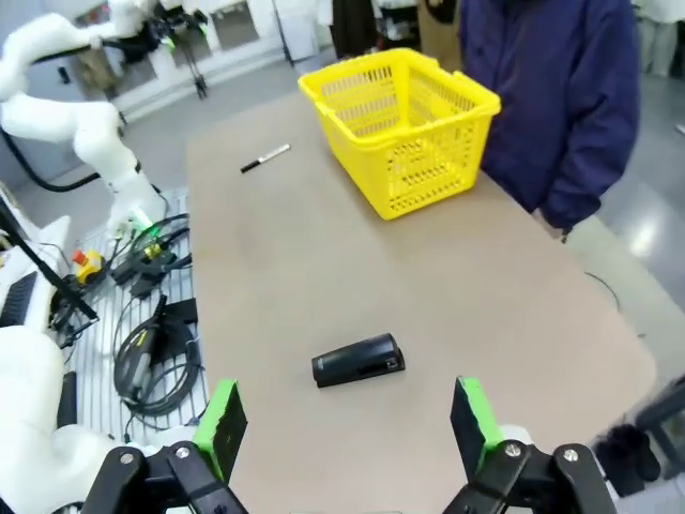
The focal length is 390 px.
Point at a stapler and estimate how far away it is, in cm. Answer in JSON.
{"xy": [359, 361], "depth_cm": 47.0}
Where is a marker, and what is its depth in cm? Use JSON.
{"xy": [264, 157], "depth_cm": 90.8}
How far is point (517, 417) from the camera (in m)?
0.420
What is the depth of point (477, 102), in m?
0.590
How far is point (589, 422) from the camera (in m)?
0.389
